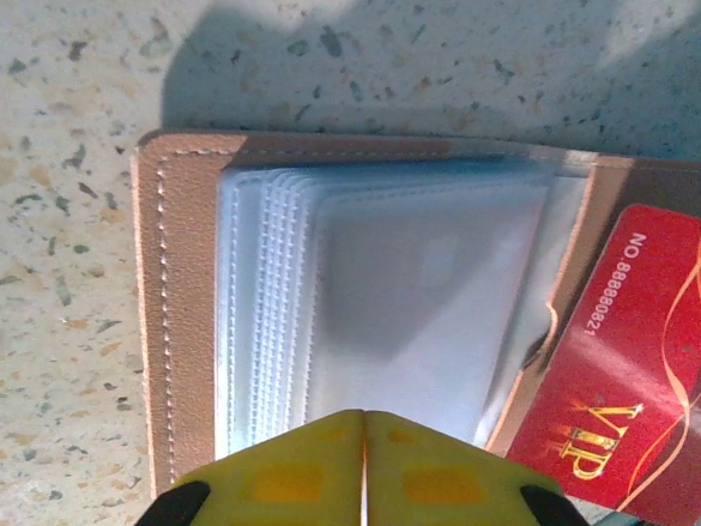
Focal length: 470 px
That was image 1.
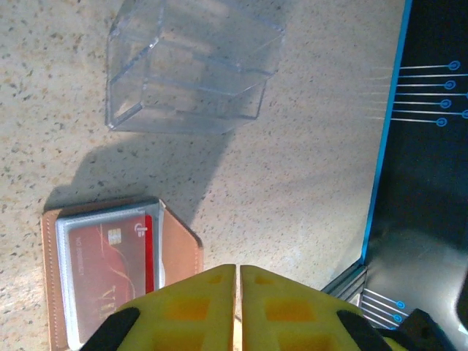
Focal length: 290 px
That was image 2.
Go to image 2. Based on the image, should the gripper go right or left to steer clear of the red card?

Right

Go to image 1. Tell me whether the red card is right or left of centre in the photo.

Right

